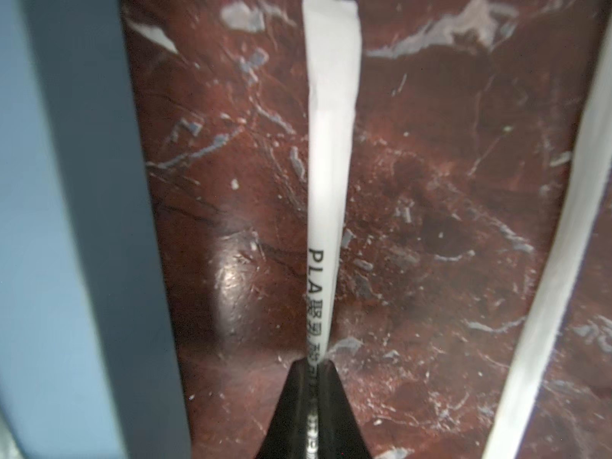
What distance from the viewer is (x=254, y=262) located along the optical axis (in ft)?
0.321

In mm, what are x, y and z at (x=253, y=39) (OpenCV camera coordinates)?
(-16, -56, 80)

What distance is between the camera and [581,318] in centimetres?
10.8

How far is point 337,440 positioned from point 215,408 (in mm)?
75

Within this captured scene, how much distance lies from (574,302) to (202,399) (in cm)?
16.3

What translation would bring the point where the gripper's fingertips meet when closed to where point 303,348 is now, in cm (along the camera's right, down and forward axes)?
(-0.4, -0.3, 1.2)

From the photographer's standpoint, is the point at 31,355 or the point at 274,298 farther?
the point at 274,298

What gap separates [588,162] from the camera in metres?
0.092

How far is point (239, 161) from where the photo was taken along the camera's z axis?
8.9 cm

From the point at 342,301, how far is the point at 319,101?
69 millimetres

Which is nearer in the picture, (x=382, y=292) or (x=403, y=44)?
(x=403, y=44)

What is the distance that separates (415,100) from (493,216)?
51 millimetres

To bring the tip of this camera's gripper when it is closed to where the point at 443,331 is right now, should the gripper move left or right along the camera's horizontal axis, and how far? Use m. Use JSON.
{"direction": "right", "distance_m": 0.056}

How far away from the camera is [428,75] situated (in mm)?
84

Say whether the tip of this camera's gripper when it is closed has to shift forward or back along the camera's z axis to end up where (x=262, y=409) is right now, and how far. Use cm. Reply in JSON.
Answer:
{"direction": "forward", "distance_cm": 1.9}

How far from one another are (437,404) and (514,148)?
0.106 m

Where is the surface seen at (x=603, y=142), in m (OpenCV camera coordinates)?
(0.108, -0.030, 0.090)

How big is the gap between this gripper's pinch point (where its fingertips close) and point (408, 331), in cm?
4.3

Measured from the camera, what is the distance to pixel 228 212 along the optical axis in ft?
0.306

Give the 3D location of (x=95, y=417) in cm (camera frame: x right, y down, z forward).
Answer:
(-5.5, 4.6, 6.9)

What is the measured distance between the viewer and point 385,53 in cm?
8.2

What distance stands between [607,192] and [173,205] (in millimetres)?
163

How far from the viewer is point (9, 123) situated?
5.2 centimetres

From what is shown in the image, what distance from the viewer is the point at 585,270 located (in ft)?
0.337

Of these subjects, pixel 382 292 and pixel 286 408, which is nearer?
pixel 286 408
